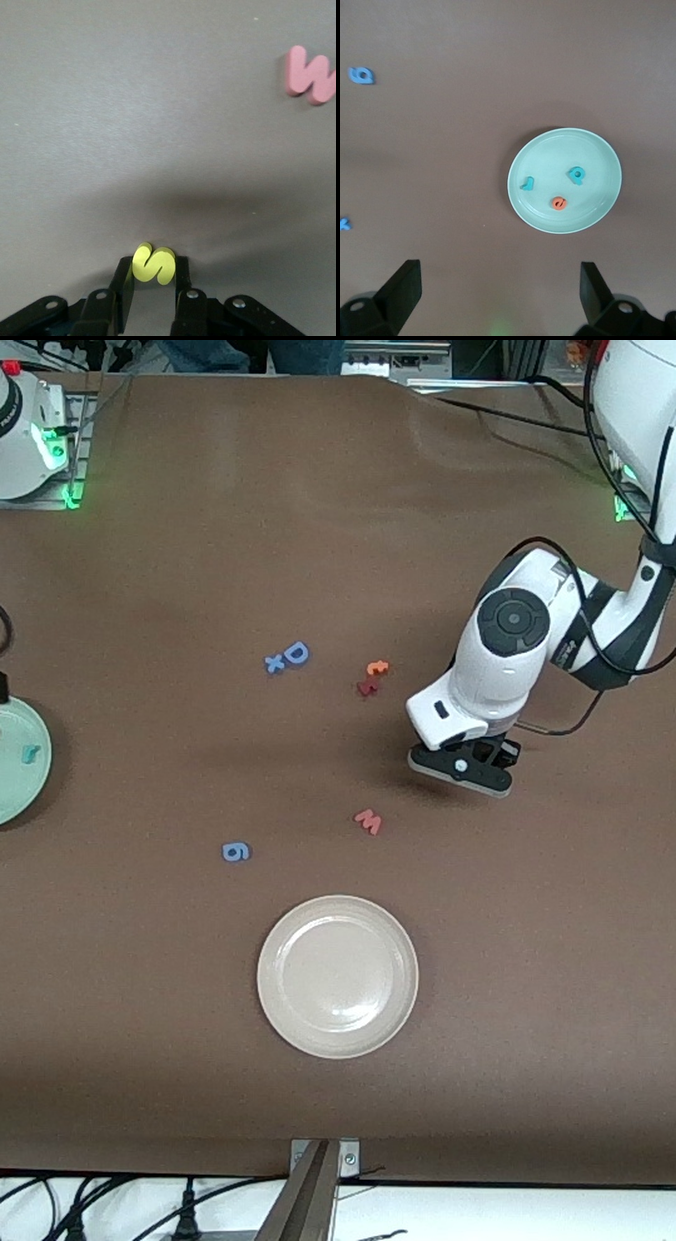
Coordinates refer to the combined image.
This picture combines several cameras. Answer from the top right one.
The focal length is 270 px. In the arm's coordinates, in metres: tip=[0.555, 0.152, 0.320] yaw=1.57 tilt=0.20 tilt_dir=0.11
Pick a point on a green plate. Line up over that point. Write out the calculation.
Green plate: pixel (596, 157)
Where the gripper would land: (508, 145)
Offset right in the picture ≈ 0.154 m
Offset up in the picture ≈ -0.022 m
Picture right, in the arm's axes = (cos(yaw), sin(yaw)) = (cos(1.57), sin(1.57)) = (0.001, 1.000)
Picture up, in the arm's axes = (-sin(yaw), cos(yaw)) = (-1.000, 0.001)
Move = offset right × picture right + offset up × picture up = 0.154 × (0.001, 1.000) + (-0.022) × (-1.000, 0.001) = (0.022, 0.154) m
New position = tip + move = (0.555, 0.152) + (0.022, 0.154) = (0.577, 0.306) m
Length of the move = √(0.022² + 0.154²) = 0.156 m
Already lined up (within 0.02 m)? 0.156 ≥ 0.02, so no
